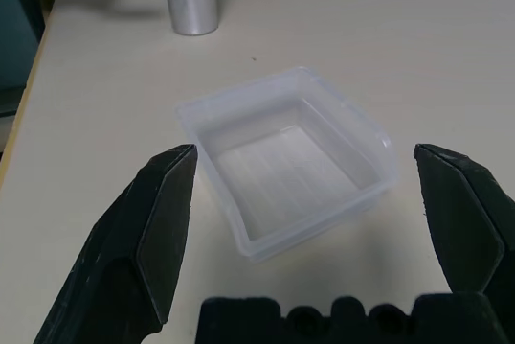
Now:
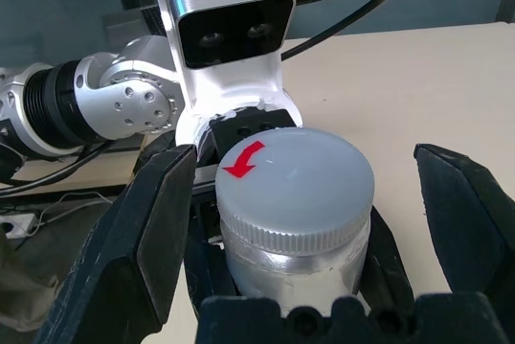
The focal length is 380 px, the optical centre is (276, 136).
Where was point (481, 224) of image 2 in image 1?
on the gripper
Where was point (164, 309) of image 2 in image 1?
on the gripper
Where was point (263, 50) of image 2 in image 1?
out of view
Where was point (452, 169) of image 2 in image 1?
on the gripper
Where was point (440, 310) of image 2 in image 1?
on the gripper
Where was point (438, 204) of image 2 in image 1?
on the gripper
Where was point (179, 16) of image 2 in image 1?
out of view
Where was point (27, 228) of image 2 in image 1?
out of view
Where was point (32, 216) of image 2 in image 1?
out of view
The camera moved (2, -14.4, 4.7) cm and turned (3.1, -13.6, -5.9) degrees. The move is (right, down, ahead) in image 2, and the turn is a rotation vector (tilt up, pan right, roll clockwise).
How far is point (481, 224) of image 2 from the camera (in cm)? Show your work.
Same point in image 1: it moves with the camera, so can't triangulate
Depth by eye ≈ 8.4 cm
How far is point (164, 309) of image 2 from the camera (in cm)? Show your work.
Same point in image 1: it moves with the camera, so can't triangulate
Depth by eye ≈ 8.7 cm
